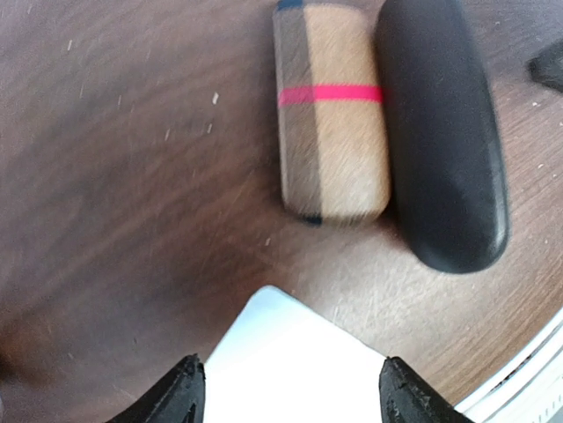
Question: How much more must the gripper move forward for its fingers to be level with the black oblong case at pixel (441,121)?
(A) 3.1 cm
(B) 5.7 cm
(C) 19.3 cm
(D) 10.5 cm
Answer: (B) 5.7 cm

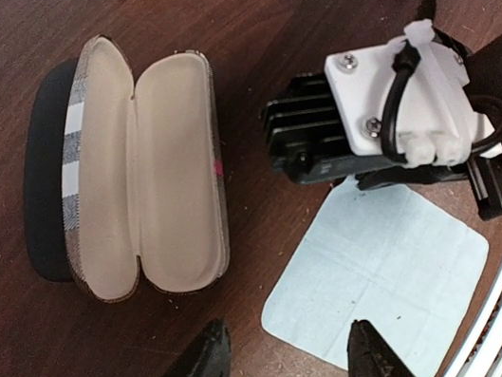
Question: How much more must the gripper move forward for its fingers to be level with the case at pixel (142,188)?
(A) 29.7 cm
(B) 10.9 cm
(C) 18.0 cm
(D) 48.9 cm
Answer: (B) 10.9 cm

